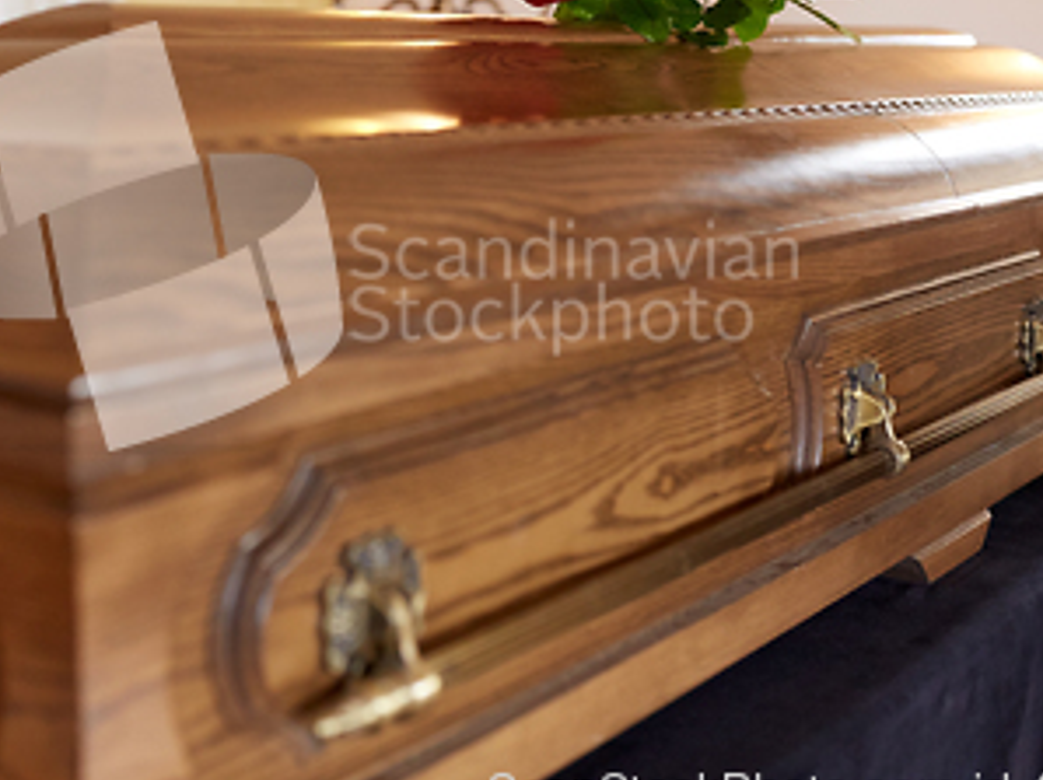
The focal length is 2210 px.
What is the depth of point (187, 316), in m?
1.379
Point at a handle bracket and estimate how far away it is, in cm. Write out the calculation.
Pixel: (869, 414)
Edge pixels: (852, 365), (894, 473)
Size in the image = √((894 - 852)² + (473 - 365)²) = 116 px
Physical size ≈ 10.2 cm
Distance from the camera = focal length · physical size / size in the image = 2210 · 10.2 / 116 = 194.3 cm
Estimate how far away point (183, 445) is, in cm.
135.4
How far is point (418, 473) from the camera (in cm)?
150.8
